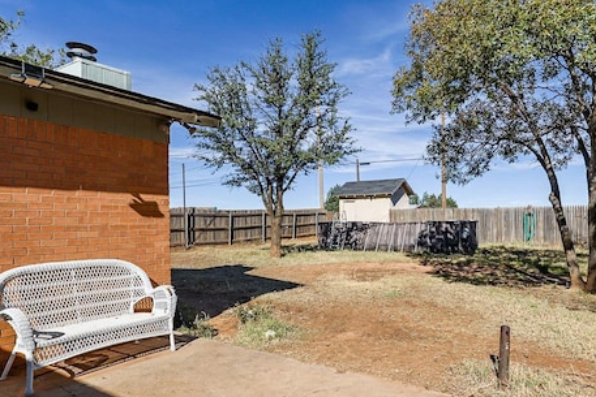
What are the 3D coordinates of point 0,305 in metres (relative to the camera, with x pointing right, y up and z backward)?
(-2.50, -0.92, -3.69)

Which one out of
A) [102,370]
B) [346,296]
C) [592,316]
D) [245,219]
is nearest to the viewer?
[102,370]

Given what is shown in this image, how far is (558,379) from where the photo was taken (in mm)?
3432

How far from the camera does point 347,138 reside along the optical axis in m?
15.4

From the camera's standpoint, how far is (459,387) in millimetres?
3336

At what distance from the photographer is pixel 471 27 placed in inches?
262

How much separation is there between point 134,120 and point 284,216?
61.2ft

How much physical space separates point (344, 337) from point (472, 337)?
1.65 metres

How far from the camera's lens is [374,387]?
3327 millimetres

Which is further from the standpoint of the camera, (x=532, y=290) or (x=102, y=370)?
(x=532, y=290)

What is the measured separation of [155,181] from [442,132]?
7.18 meters

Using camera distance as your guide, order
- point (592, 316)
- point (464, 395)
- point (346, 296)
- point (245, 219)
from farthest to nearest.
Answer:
point (245, 219) → point (346, 296) → point (592, 316) → point (464, 395)

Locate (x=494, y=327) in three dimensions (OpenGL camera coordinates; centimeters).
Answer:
(277, -182, -537)

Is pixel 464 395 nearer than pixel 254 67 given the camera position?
Yes

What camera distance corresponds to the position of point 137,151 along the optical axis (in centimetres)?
526

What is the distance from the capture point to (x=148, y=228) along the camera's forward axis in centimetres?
535

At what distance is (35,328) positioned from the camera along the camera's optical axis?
388cm

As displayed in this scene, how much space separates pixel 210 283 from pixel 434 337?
6097 millimetres

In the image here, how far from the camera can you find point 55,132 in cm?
451

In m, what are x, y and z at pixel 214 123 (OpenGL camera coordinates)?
(-1.10, 1.01, -5.76)

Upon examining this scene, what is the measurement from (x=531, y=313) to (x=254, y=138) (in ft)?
36.8

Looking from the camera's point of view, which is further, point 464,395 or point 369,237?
point 369,237

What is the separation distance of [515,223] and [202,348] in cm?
1936
